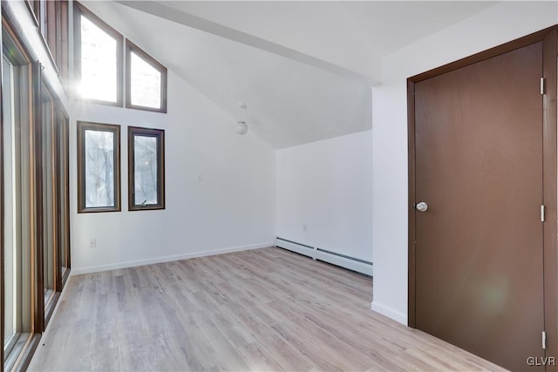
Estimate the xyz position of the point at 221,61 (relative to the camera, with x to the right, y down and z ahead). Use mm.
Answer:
(-741, -1593, 3523)

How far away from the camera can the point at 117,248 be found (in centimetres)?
379

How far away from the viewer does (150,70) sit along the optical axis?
13.6ft

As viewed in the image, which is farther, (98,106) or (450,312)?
(98,106)

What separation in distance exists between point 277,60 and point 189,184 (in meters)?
2.33

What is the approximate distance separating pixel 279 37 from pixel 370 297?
8.13 ft

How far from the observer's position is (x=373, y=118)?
2.53m

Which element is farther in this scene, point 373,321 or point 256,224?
point 256,224

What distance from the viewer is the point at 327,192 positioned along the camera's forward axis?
4.16m

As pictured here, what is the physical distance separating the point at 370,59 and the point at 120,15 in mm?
3246

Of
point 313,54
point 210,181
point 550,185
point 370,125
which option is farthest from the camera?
point 210,181

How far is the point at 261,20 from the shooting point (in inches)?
67.0

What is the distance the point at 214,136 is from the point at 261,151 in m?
0.92

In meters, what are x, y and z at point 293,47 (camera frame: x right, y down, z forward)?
(0.10, -0.92, 1.84)

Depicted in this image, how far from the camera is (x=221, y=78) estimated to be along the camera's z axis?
3.87 metres

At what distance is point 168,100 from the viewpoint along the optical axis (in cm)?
420

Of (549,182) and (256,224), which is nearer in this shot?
(549,182)

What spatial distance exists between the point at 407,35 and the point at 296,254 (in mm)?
3399

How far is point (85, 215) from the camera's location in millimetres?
3586

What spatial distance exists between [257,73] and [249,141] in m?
1.65

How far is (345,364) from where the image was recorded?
175 centimetres

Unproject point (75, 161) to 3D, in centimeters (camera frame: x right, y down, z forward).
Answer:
(-262, -31, 354)

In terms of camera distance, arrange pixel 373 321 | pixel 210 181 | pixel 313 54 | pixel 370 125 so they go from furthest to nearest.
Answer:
pixel 210 181 > pixel 370 125 > pixel 373 321 > pixel 313 54
